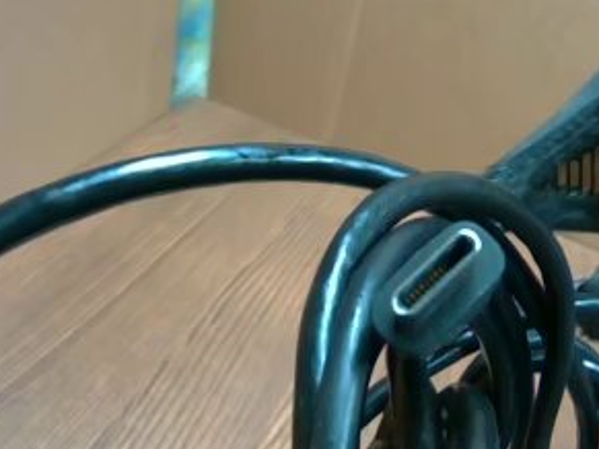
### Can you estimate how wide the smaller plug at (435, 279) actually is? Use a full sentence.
The span of the smaller plug at (435, 279) from edge to edge is 1.1cm.

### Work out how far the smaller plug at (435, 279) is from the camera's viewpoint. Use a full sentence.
The estimated depth of the smaller plug at (435, 279) from the camera is 8.8cm.

